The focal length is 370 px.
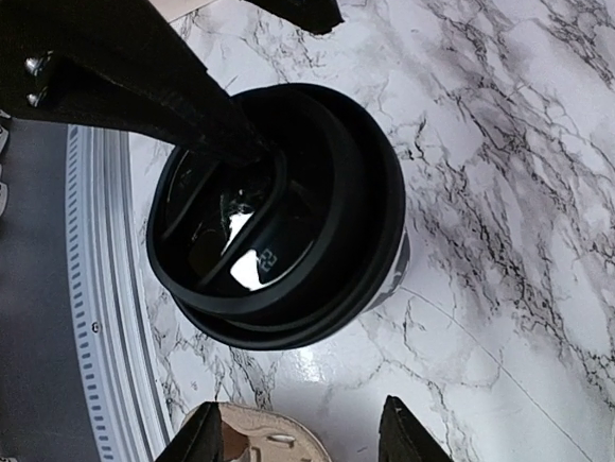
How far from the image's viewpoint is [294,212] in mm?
96

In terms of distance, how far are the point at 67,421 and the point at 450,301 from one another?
1.333ft

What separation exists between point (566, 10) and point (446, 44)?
0.336 feet

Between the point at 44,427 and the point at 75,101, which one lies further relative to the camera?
the point at 44,427

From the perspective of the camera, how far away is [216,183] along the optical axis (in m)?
0.110

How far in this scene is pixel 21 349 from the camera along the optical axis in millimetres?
373

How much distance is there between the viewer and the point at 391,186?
9.7cm

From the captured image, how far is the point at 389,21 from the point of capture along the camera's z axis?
0.241 meters

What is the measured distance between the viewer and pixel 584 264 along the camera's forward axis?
0.163 m

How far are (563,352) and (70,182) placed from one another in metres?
0.490

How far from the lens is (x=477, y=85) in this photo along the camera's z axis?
206 mm

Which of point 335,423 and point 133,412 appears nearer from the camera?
point 335,423

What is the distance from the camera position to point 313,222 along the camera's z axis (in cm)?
9.4

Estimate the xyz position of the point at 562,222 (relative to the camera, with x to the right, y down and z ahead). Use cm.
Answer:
(14.4, -0.5, 17.3)

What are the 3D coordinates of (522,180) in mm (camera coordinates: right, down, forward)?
(125, -30, 186)

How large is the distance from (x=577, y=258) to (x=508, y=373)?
7.4 centimetres

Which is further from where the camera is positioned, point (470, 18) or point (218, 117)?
point (470, 18)
